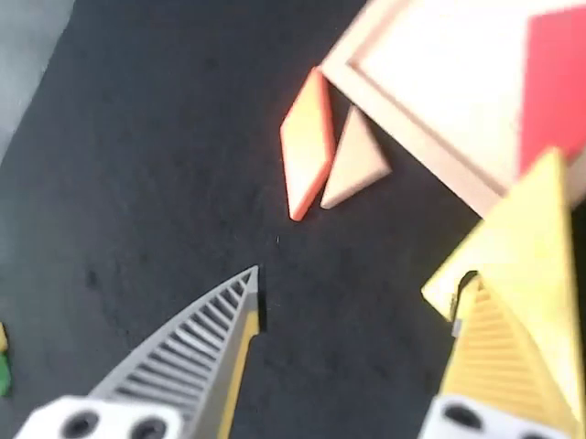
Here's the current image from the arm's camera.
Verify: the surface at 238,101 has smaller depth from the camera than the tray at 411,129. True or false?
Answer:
false
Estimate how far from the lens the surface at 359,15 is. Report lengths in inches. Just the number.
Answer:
8.0
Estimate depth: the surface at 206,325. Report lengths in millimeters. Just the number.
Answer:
100
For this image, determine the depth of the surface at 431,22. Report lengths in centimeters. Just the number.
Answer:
17.8
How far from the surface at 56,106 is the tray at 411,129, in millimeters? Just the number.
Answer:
349
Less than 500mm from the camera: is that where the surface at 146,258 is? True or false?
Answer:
true
